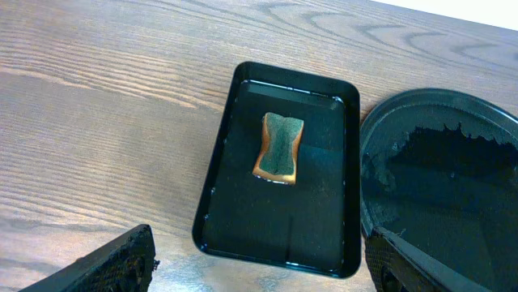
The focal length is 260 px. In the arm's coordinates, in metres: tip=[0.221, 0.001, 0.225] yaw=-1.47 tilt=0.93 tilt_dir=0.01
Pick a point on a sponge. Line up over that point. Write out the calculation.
Sponge: at (276, 163)
Going straight down, the gripper lands at: (233, 266)
Offset right in the image ≈ 0.045 m
Offset up in the image ≈ 0.118 m
Image right, in the arm's axes = (cos(yaw), sin(yaw)) = (cos(-1.47), sin(-1.47)) = (0.101, -0.995)
Image up, in the arm's axes = (-sin(yaw), cos(yaw)) = (0.995, 0.101)
Move = offset right × image right + offset up × image up = 0.045 × (0.101, -0.995) + 0.118 × (0.995, 0.101) = (0.122, -0.033) m
Target = tip + move = (0.221, 0.001) + (0.122, -0.033) = (0.343, -0.032) m
Distance to move = √(0.122² + (-0.033)²) = 0.126 m
Lined up to begin with (within 0.02 m)? 0.126 ≥ 0.02, so no
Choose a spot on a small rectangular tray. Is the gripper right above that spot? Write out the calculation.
Small rectangular tray: at (283, 225)
Going straight down, the gripper lands at: (233, 266)
Offset right in the image ≈ 0.058 m
Offset up in the image ≈ 0.047 m
Image right, in the arm's axes = (cos(yaw), sin(yaw)) = (cos(-1.47), sin(-1.47)) = (0.101, -0.995)
Image up, in the arm's axes = (-sin(yaw), cos(yaw)) = (0.995, 0.101)
Move = offset right × image right + offset up × image up = 0.058 × (0.101, -0.995) + 0.047 × (0.995, 0.101) = (0.053, -0.053) m
Target = tip + move = (0.221, 0.001) + (0.053, -0.053) = (0.274, -0.052) m
Distance to move = √(0.053² + (-0.053)²) = 0.075 m
Lined up (within 0.02 m)? 0.075 ≥ 0.02, so no
